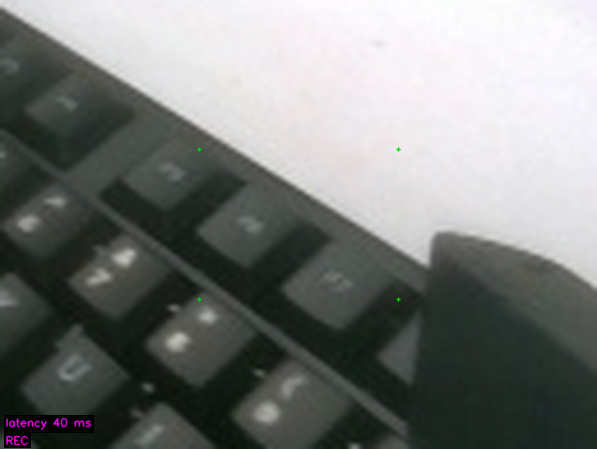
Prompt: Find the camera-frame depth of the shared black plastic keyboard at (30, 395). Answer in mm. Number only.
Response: 156

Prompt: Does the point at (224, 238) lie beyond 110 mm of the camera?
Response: Yes

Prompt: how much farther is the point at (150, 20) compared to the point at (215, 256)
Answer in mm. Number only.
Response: 72

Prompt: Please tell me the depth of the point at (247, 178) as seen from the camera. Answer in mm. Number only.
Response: 185

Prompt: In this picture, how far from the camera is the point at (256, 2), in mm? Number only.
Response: 250

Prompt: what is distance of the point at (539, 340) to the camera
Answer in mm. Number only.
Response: 86

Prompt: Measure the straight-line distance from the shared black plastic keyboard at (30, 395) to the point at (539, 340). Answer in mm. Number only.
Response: 94

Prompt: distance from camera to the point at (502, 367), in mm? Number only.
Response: 91

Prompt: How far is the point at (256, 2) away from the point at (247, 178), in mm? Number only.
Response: 79

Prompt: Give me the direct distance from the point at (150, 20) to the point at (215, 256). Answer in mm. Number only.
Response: 94

